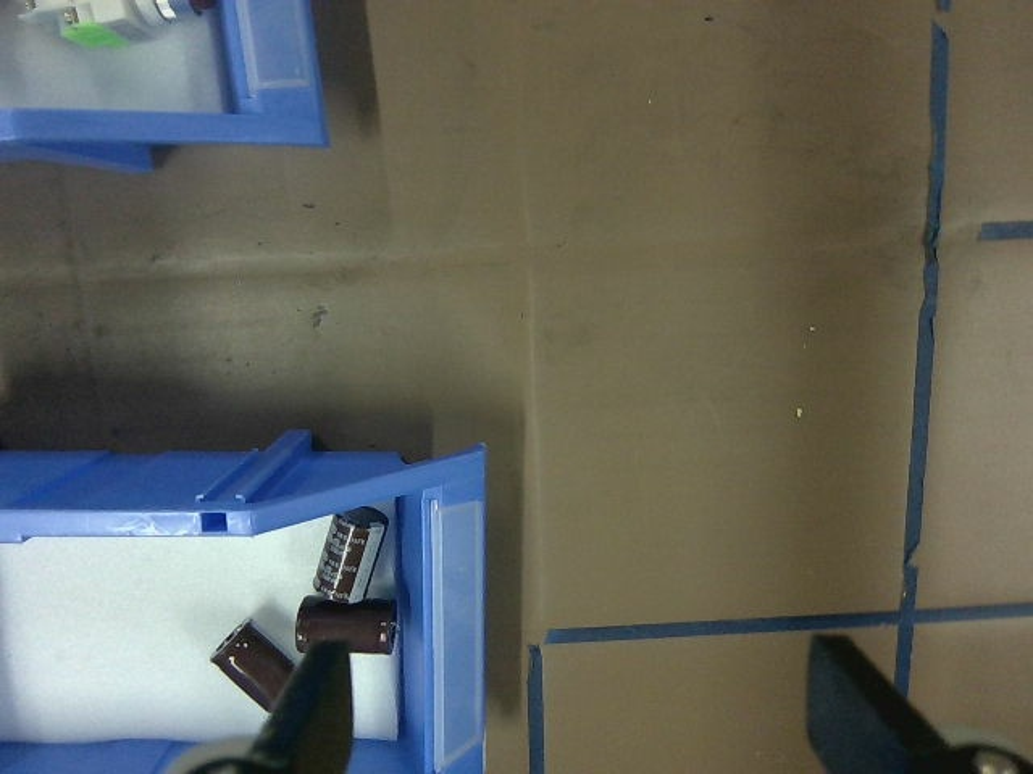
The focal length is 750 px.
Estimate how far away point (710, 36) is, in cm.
40.4
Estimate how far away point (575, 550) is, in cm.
46.1
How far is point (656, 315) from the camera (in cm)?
43.3
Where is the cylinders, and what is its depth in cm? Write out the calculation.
Location: (346, 621)
Endpoints: (296, 624), (396, 627)
Size in the image = sqrt((396 - 296)^2 + (627 - 624)^2) = 100 px
True size ≈ 5.5 cm
Depth = focal length * true size / size in the image = 750 * 5.5 / 100 = 41.2 cm
